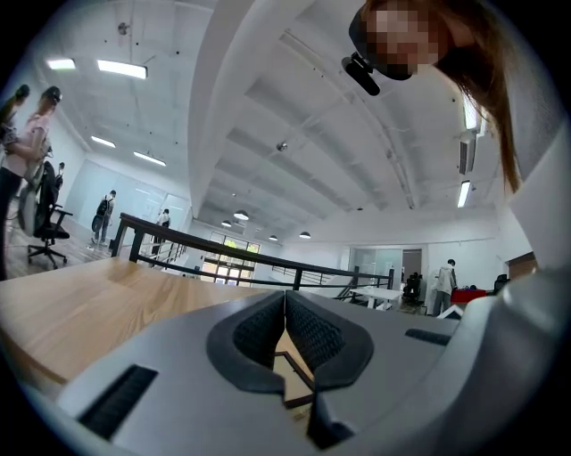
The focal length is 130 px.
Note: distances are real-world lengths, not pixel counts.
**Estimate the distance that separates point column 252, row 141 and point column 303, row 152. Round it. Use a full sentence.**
The 3D distance between point column 252, row 141 and point column 303, row 152 comes to 5 feet.

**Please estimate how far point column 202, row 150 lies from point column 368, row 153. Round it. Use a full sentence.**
The real-world distance between point column 202, row 150 and point column 368, row 153 is approximately 12 feet.

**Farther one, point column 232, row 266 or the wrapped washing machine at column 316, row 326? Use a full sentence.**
I can't find the wrapped washing machine in this picture.

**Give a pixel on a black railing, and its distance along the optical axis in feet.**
column 225, row 250, 3 feet

